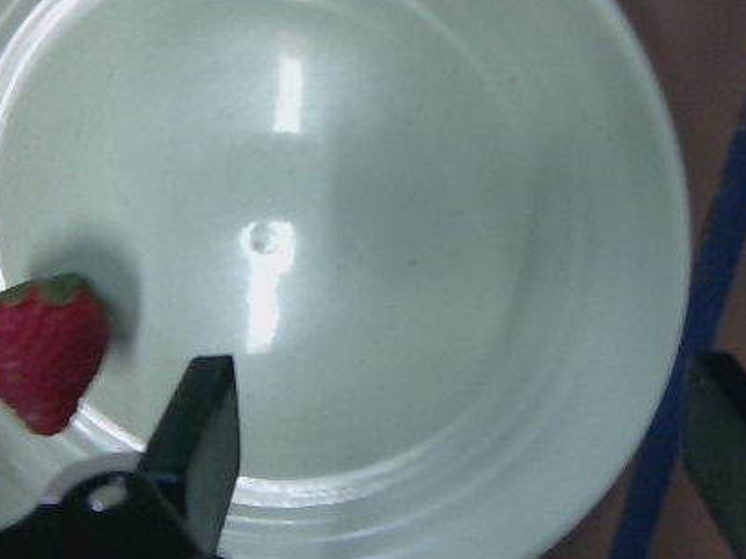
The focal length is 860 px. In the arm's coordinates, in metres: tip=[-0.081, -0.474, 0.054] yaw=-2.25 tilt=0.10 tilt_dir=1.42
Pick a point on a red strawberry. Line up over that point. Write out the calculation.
Red strawberry: at (41, 331)
Going straight down, the gripper lands at: (468, 288)
Error right in the image ≈ -0.100 m
Error up in the image ≈ -0.006 m
Image right, in the arm's axes = (cos(yaw), sin(yaw)) = (cos(-2.25), sin(-2.25)) = (-0.628, -0.778)
Image up, in the arm's axes = (-sin(yaw), cos(yaw)) = (0.778, -0.628)
Move = error right × image right + error up × image up = -0.100 × (-0.628, -0.778) + (-0.006) × (0.778, -0.628) = (0.058, 0.082) m
Target = tip + move = (-0.081, -0.474) + (0.058, 0.082) = (-0.023, -0.392) m
Length of the move = √(0.058² + 0.082²) = 0.100 m
Lined up to begin with (within 0.02 m)? 0.100 ≥ 0.02, so no
